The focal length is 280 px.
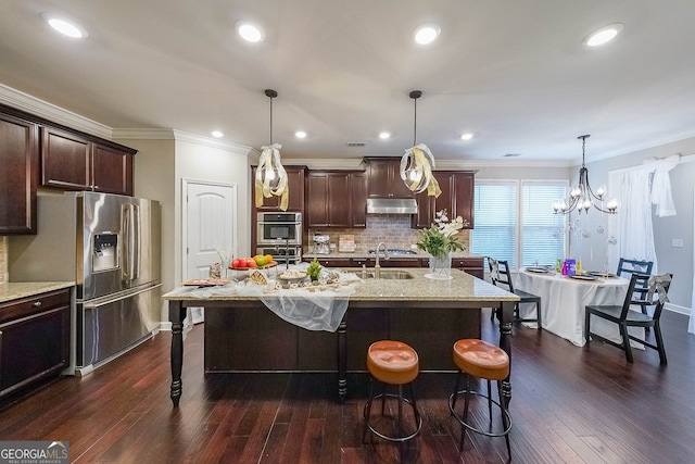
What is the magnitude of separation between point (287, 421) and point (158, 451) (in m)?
0.81

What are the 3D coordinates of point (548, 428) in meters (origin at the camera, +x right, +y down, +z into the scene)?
(1.44, 1.40, 1.98)

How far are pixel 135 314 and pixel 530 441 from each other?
398 cm

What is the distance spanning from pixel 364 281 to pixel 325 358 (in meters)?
0.83

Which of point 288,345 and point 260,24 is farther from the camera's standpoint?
point 288,345

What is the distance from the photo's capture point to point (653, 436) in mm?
1896

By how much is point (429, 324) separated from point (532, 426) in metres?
0.99

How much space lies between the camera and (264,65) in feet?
7.34

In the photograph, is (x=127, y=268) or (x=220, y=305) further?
(x=127, y=268)

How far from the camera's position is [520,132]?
12.6ft

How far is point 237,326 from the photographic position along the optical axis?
261 cm

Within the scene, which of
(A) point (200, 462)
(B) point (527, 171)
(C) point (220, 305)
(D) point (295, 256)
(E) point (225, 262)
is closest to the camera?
(A) point (200, 462)

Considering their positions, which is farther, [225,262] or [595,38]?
[225,262]

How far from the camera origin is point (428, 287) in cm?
240

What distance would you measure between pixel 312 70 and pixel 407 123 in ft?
5.25

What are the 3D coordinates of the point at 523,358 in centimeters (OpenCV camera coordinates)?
(191, 136, 300)

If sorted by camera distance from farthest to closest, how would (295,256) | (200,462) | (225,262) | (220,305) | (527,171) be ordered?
(527,171) → (295,256) → (225,262) → (220,305) → (200,462)

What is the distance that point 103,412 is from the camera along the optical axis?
2.12 m

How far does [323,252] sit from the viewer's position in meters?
4.90

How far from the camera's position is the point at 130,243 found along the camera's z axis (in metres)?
3.15

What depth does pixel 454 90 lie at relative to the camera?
2.65 metres

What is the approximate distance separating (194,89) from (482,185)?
5.06 metres

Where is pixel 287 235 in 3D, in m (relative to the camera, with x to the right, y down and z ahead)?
(-1.00, 0.05, 4.59)
